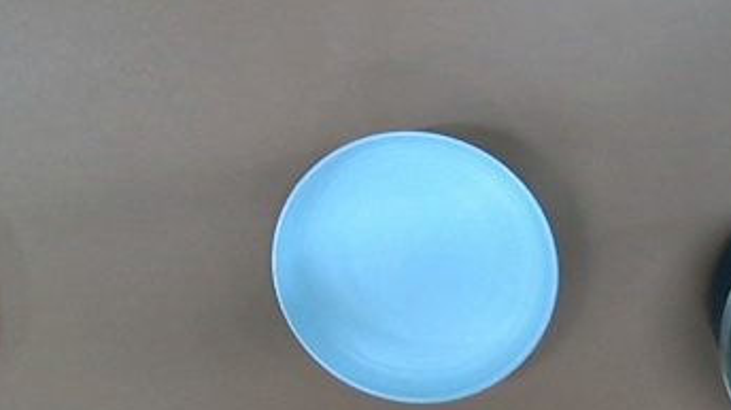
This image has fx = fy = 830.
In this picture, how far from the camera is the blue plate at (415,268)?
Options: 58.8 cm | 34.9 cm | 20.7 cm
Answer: 58.8 cm
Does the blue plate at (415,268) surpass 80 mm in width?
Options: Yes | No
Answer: Yes
